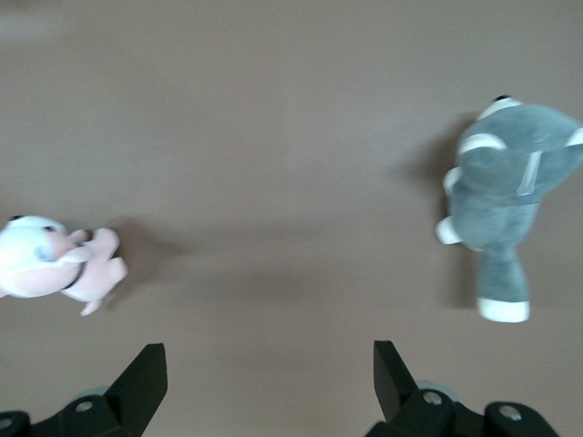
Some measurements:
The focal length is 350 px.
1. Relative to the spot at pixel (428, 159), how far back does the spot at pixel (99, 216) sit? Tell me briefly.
Approximately 9 centimeters.
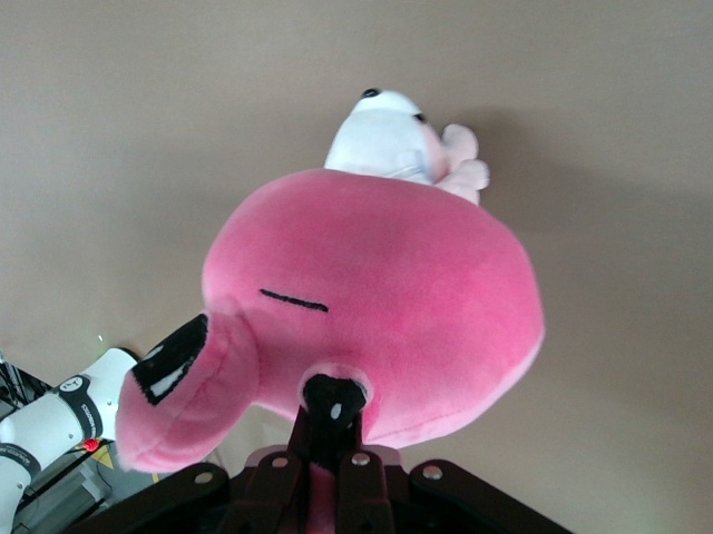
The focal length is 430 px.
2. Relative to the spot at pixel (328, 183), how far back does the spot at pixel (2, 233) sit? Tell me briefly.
Approximately 77 centimeters.
